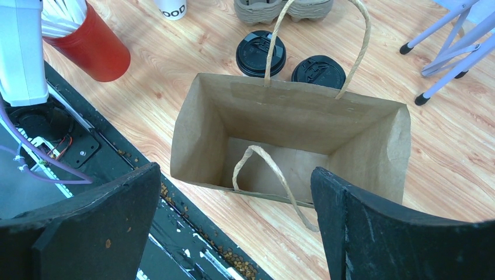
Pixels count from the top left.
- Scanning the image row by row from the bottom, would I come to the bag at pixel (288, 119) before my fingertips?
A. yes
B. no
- B
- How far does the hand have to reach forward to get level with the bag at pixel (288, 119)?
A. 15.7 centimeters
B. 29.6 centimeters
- A
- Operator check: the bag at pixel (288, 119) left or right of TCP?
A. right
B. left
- A
